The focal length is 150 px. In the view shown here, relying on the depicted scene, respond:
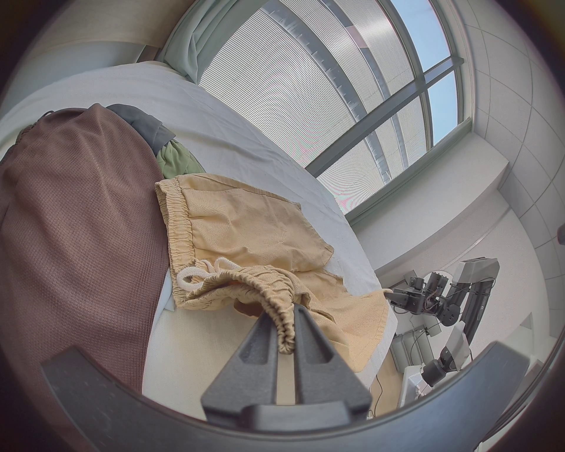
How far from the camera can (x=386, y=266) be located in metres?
1.837

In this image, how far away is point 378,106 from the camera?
1.093 meters

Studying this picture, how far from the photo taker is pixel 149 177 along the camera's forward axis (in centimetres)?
16.2

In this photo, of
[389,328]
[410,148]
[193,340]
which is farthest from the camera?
[410,148]

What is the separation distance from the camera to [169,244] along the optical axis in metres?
0.150

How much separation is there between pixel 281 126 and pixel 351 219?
1568 millimetres

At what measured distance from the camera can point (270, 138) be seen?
1202 millimetres

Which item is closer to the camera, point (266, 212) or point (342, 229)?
point (266, 212)

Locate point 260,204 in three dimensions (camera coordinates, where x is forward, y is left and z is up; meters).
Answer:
(0.366, 0.054, 0.054)

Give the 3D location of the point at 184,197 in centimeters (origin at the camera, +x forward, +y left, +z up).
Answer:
(18.2, 13.2, 3.9)

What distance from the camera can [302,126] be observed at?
3.836ft

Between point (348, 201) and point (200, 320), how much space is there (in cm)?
208.4

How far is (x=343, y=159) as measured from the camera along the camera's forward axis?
143.1 centimetres

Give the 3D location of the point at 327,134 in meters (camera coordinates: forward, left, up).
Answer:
(1.291, -0.427, 0.879)

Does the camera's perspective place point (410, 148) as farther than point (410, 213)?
No

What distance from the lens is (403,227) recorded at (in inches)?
65.57

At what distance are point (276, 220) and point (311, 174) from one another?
1.251m

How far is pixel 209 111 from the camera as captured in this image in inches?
20.14

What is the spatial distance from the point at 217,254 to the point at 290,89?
1.277 metres

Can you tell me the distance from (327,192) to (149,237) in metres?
1.591

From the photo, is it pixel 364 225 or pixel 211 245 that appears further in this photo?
pixel 364 225

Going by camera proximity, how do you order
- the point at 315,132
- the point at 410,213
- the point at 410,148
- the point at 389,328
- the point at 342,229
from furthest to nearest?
the point at 410,213, the point at 410,148, the point at 315,132, the point at 342,229, the point at 389,328

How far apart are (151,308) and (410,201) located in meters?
2.441
